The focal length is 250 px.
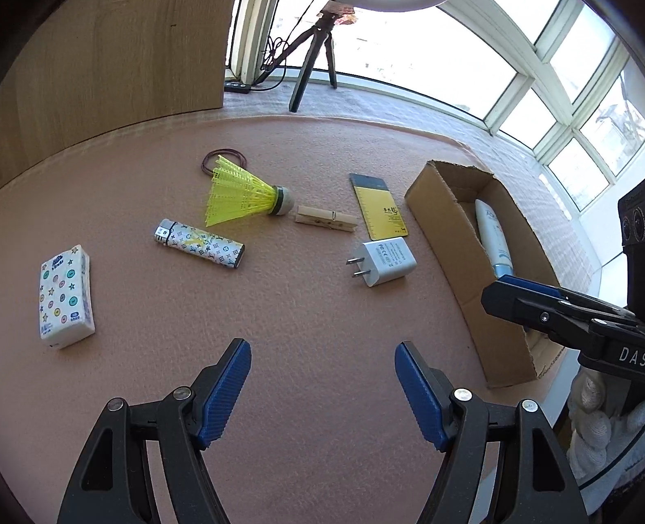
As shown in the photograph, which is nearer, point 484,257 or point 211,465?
point 211,465

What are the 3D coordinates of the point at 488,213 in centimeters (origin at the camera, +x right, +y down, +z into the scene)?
(23.3, -7.1, 29.5)

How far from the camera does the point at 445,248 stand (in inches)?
9.71

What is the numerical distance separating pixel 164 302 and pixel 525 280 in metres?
0.276

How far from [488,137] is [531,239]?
2.261ft

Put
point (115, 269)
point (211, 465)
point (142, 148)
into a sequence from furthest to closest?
point (142, 148) > point (115, 269) > point (211, 465)

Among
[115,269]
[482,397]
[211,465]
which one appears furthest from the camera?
[482,397]

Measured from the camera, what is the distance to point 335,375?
174 millimetres

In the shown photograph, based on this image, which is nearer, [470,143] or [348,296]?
[348,296]

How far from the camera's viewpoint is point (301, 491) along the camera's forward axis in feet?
0.395

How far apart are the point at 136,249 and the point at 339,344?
19.4 centimetres

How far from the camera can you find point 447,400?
0.068 metres

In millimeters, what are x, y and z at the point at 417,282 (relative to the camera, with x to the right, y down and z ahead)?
(95, 20, 239)

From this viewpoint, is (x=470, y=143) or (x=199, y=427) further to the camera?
(x=470, y=143)

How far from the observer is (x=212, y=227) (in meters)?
0.209

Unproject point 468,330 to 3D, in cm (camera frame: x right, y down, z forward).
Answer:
(15.5, 7.1, 22.8)

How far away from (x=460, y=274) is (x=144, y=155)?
391 mm

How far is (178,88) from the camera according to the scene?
0.855 feet

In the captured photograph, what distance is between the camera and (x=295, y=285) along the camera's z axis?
0.667 feet

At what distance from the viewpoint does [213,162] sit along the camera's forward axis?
0.826 feet

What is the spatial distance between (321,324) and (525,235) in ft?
1.064

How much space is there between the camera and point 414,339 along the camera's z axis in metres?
0.206

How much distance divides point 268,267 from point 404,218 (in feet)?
0.558
